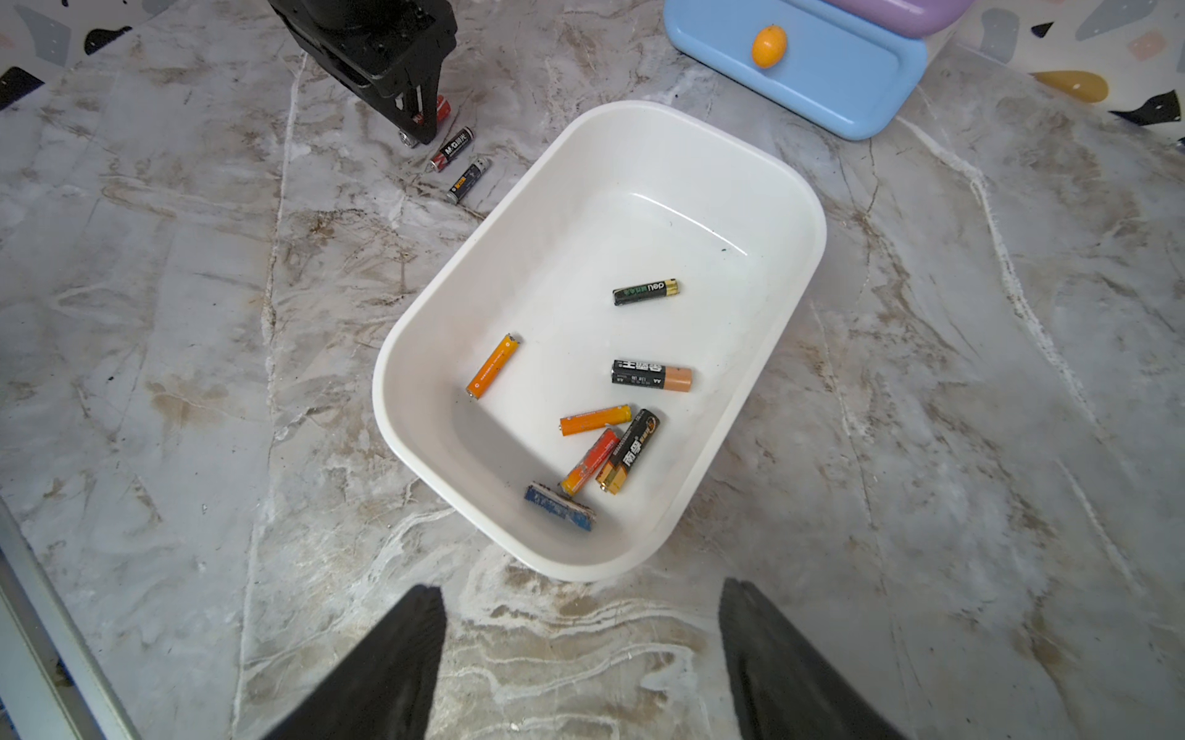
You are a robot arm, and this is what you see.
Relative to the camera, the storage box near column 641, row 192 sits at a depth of 0.310 meters.
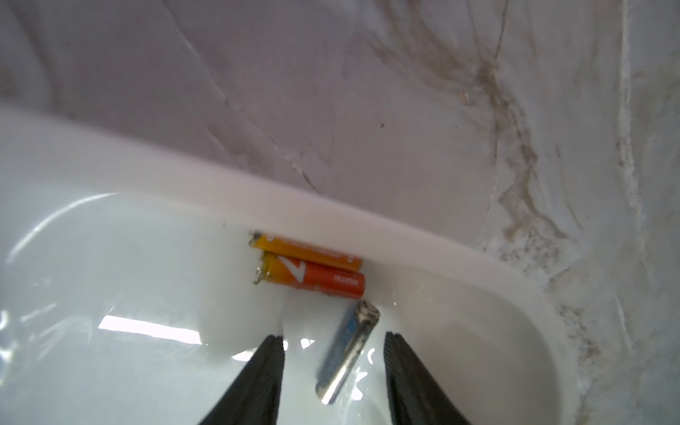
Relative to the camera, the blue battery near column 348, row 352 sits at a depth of 0.109 meters.
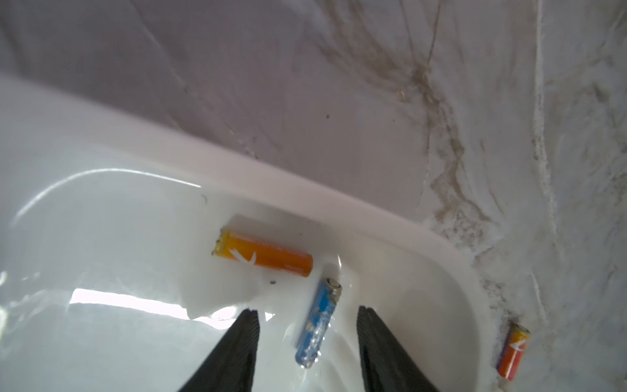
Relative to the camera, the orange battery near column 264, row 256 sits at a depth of 0.099 meters.
